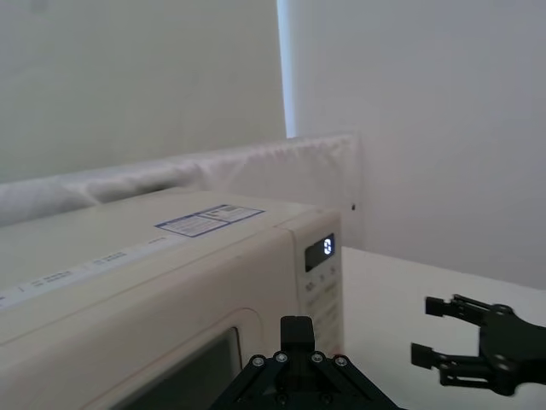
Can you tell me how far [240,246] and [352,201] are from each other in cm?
74.5

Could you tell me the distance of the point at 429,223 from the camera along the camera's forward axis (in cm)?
87.2

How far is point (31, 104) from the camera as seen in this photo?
47.2cm

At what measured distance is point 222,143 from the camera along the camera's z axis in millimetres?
783

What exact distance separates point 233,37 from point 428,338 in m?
0.735

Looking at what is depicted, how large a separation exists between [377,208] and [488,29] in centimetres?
48.0

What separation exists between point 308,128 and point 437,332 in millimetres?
667

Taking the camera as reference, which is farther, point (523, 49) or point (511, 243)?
point (511, 243)

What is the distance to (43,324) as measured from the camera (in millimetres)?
169

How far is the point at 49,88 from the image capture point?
0.488 m

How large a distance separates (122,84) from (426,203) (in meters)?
0.739

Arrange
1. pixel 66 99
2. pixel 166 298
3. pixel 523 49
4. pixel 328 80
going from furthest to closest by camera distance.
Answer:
pixel 328 80 > pixel 523 49 > pixel 66 99 > pixel 166 298

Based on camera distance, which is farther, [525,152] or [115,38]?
[525,152]

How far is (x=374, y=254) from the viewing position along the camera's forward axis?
0.863 meters

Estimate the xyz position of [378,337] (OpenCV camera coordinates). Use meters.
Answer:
(0.163, 0.212, 0.536)

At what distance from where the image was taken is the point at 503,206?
2.491ft

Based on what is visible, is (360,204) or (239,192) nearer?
(239,192)

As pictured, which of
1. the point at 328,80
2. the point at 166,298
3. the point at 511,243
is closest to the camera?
the point at 166,298

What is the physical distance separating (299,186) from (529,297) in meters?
0.500

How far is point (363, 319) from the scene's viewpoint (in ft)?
1.926

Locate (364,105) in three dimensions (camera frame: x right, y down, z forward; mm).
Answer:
(236, -265, 900)

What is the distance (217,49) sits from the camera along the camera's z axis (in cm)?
74.9

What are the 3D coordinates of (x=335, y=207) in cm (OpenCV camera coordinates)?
(16.2, 0.6, 92.2)
